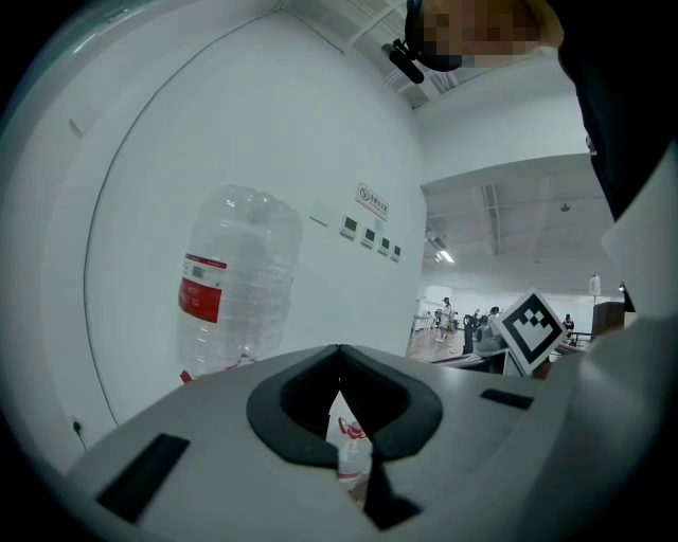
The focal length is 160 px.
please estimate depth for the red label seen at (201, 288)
20.8 centimeters.
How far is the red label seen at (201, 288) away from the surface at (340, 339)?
60.4 centimeters.
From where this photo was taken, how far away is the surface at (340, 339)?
68.9 centimeters.
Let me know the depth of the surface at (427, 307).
481.8 centimeters.
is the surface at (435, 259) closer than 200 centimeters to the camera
No.
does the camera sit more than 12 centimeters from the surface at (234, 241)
Yes.
